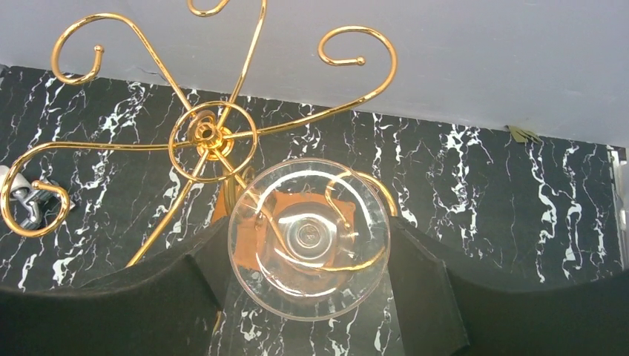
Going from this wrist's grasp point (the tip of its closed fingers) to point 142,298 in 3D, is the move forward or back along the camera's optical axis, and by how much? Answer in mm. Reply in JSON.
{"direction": "back", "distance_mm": 81}

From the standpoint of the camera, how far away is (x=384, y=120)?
56.3 cm

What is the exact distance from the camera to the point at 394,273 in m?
0.133

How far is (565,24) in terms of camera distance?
1.165ft

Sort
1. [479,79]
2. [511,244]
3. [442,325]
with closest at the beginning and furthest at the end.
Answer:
[442,325]
[479,79]
[511,244]

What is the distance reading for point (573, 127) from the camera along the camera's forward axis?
517mm

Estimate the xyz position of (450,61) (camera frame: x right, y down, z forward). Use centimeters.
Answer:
(18.4, -16.3, 43.4)

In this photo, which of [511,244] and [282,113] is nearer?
[511,244]

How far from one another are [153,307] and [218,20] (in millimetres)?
446

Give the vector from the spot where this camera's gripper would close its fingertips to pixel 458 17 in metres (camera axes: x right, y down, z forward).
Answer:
(0.174, -0.208, 0.220)

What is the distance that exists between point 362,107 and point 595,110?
346 millimetres

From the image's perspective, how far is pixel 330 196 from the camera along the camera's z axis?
146 mm

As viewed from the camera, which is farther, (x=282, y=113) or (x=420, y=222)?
(x=282, y=113)

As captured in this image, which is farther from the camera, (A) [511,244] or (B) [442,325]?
(A) [511,244]

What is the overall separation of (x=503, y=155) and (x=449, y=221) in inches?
6.03

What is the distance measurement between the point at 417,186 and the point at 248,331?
0.340 m

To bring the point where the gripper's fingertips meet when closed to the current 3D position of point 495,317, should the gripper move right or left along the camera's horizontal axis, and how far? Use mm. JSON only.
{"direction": "right", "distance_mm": 42}

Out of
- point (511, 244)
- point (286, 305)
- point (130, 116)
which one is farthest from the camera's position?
point (130, 116)

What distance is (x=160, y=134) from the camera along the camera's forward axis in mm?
566

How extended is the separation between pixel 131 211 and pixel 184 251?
49.8cm

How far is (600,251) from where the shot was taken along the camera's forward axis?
0.482 meters

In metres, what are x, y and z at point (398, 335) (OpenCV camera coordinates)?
(0.119, 0.219, 0.454)

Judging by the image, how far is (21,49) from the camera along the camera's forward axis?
573 millimetres

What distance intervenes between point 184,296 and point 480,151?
555mm

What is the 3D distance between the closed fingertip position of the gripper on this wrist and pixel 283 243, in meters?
0.013

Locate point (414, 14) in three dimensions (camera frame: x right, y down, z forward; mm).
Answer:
(117, -197, 376)

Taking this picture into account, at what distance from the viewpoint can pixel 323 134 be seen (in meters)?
0.557
